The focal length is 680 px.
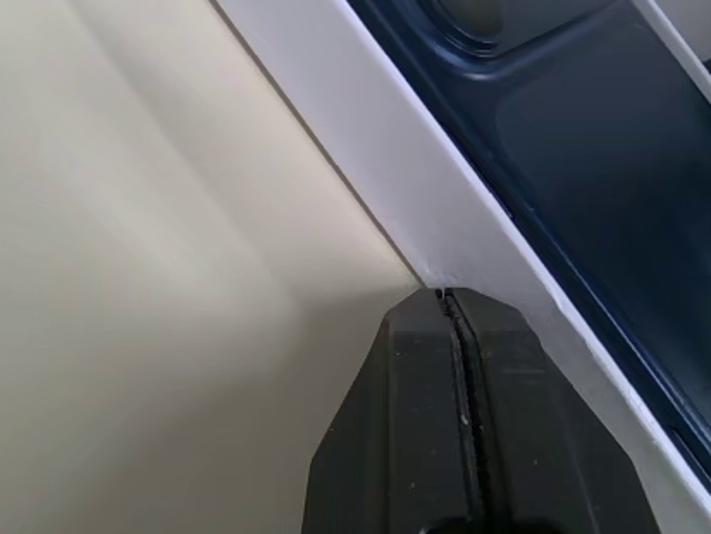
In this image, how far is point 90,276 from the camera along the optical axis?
0.282 feet

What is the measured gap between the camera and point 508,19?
11.0 cm

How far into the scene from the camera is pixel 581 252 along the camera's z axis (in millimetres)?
93

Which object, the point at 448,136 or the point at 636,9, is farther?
the point at 636,9

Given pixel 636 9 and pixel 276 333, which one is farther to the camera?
pixel 636 9

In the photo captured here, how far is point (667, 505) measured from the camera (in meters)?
0.088

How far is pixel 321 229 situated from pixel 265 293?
1.5 centimetres

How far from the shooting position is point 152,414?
0.083 meters

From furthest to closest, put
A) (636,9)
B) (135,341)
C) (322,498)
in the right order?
1. (636,9)
2. (135,341)
3. (322,498)

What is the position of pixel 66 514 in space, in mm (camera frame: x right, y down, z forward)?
(-31, 27, 75)

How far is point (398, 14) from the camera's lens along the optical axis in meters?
0.097

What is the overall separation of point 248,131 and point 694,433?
79 mm

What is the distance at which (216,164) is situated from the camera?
0.339ft

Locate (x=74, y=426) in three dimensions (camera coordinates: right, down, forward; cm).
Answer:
(-3.2, 1.8, 7.9)

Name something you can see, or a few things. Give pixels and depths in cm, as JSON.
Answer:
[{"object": "white box", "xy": [346, 93], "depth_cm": 10.0}]

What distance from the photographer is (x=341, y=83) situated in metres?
0.100

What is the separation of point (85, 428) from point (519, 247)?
5.8 cm
